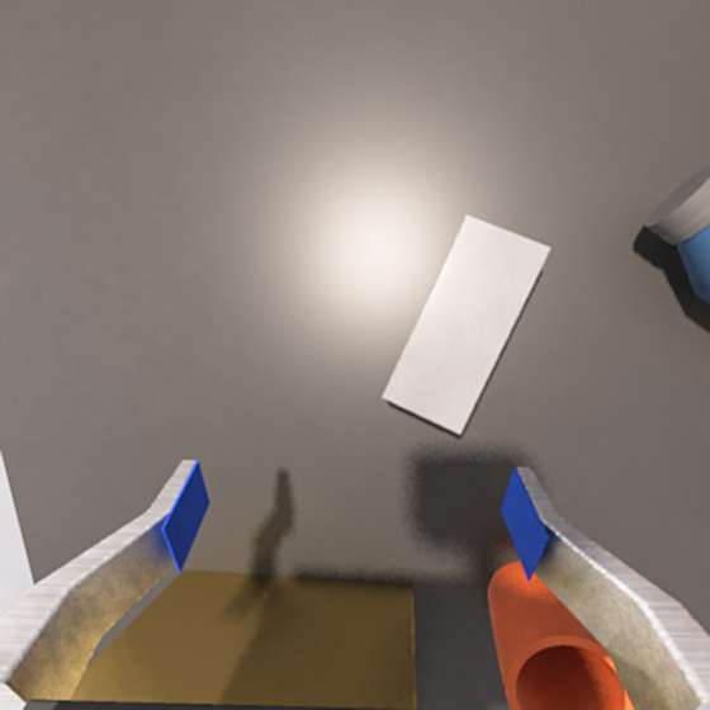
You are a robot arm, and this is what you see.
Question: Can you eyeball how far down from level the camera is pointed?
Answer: ~81°

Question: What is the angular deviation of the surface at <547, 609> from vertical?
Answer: ~3°

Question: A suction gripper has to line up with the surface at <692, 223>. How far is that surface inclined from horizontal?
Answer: ~51°

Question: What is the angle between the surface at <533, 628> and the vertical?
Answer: ~2°

